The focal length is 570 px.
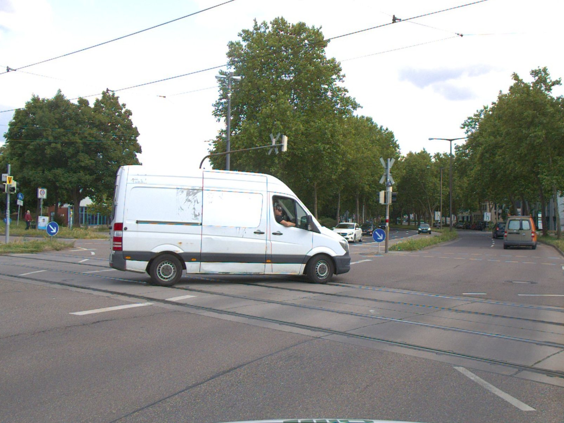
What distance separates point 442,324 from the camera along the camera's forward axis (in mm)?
8470

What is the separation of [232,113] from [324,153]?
943 centimetres

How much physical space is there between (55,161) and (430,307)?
49817 mm

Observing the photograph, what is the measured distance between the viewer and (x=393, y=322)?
8593mm

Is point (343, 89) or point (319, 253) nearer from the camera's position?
point (319, 253)

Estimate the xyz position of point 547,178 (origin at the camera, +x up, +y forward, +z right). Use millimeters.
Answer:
(2257, 39987, 18944)

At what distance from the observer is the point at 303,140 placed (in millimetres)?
45741

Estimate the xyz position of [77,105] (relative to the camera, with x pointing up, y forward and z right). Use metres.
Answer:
(9.44, 53.71, -19.13)

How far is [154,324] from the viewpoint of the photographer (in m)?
8.00

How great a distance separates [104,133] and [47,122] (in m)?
8.74

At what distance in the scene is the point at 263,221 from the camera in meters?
13.3

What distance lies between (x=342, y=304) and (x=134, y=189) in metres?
5.32

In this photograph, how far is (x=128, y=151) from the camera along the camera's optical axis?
5452 cm

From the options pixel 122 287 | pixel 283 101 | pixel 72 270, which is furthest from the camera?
pixel 283 101

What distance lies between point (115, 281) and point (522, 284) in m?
9.64

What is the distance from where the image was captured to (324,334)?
299 inches

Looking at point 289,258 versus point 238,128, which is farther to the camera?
point 238,128

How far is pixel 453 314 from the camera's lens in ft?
30.7

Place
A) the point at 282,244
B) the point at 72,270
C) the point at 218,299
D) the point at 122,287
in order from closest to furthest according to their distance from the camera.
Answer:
the point at 218,299, the point at 122,287, the point at 282,244, the point at 72,270

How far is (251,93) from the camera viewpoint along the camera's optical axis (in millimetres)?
47243

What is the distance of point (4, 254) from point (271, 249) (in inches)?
524

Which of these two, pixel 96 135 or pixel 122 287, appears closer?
pixel 122 287

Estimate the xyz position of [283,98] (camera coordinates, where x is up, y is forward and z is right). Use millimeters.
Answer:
(8994, 47397, 155)
